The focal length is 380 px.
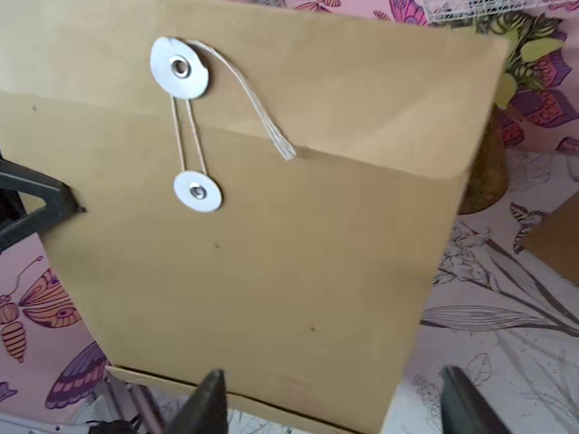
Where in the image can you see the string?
[178, 134]

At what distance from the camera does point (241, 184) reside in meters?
0.174

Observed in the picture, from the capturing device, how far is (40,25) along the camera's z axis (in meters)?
0.165

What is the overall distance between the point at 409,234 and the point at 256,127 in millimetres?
76

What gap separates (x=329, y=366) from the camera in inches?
9.41

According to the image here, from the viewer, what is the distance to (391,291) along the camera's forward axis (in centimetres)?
18.4

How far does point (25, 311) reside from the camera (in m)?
0.764

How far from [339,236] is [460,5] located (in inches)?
22.59

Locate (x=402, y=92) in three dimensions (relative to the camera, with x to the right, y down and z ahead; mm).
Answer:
(39, -40, 124)

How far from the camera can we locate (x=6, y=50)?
0.580 feet

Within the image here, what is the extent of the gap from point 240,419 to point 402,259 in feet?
1.814

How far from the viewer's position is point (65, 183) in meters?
0.219

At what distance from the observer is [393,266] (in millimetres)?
173

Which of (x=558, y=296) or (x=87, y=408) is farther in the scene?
(x=87, y=408)

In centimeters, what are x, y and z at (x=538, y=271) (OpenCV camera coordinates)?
(34.6, 7.1, 50.6)

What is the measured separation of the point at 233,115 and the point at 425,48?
7.7cm

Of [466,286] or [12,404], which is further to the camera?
[12,404]
